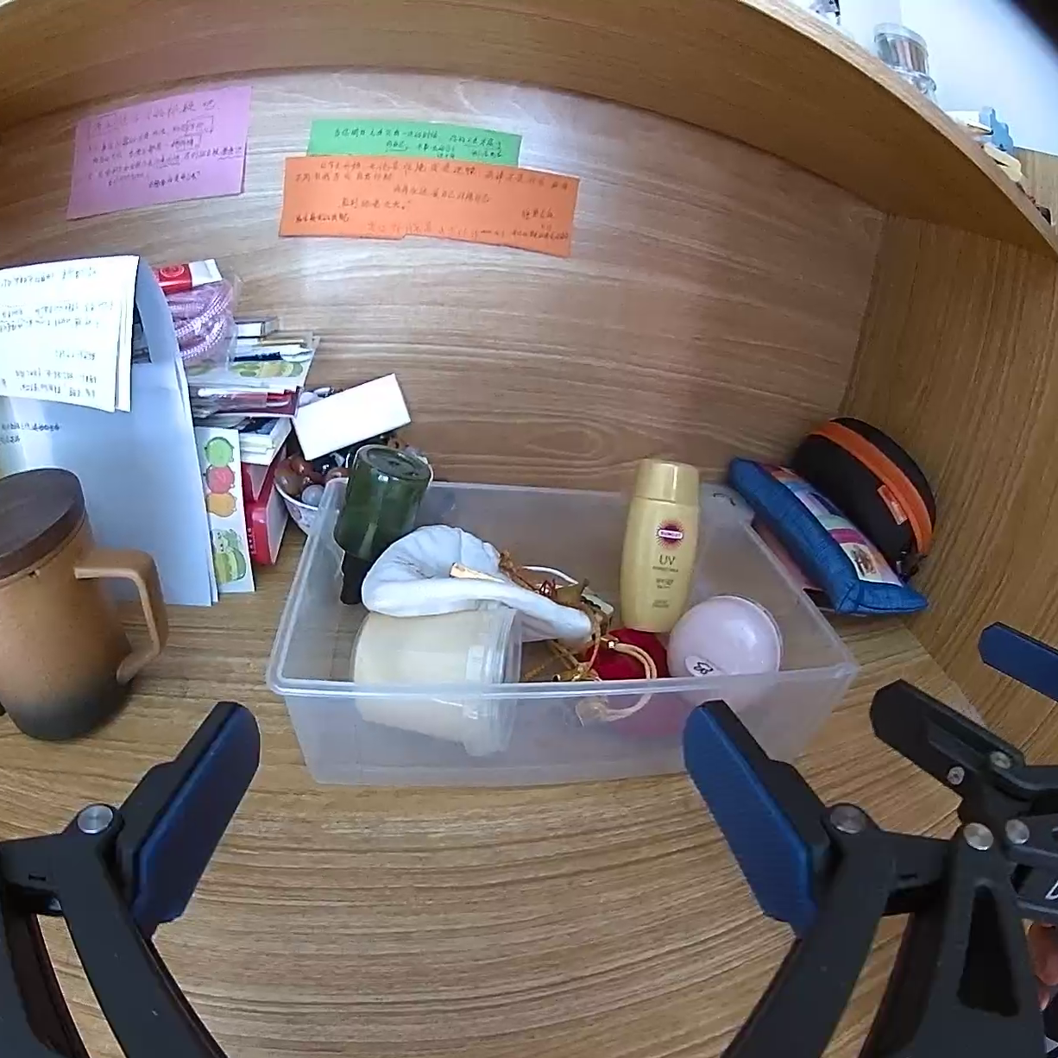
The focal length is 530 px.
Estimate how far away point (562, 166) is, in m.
0.301
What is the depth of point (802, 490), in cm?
38.9
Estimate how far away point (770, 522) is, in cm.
40.2
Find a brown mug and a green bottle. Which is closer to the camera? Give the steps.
Brown mug: at (29, 551), depth ≈ 15.6 cm
Green bottle: at (388, 481), depth ≈ 25.9 cm
Depths: 15.6 < 25.9
Closer: brown mug
